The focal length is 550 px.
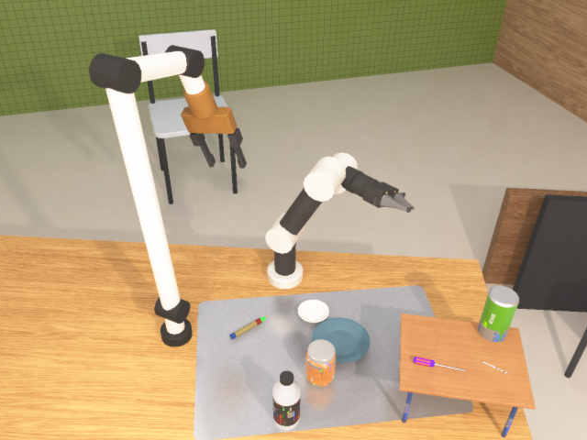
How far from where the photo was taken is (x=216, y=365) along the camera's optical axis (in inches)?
54.15

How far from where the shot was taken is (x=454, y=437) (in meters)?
1.221

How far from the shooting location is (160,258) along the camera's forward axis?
4.093ft

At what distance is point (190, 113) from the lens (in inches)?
51.66

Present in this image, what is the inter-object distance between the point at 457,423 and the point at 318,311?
460mm

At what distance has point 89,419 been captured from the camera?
125.5cm

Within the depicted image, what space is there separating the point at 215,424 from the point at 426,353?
1.635 ft

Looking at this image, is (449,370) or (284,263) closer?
(449,370)

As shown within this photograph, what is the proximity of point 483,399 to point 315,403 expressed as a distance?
380 millimetres

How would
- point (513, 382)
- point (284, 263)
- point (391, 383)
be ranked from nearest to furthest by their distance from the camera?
point (513, 382) < point (391, 383) < point (284, 263)

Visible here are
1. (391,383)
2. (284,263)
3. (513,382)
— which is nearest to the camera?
(513,382)

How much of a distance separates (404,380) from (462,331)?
0.212 meters

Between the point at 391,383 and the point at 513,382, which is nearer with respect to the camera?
the point at 513,382

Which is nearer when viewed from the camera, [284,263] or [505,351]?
[505,351]

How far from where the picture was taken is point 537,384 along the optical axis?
2.233 meters

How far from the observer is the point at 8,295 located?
1.565m

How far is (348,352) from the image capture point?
4.609ft

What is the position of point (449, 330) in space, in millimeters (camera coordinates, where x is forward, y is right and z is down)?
(1282, 367, 259)

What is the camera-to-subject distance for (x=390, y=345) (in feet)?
4.691

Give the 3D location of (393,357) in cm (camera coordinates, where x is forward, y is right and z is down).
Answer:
(139.7, 25.3, 35.2)

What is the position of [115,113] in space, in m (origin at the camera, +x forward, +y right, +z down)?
(1.011, -0.324, -0.194)

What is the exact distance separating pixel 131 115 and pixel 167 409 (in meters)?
0.678

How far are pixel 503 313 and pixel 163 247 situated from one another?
765 millimetres
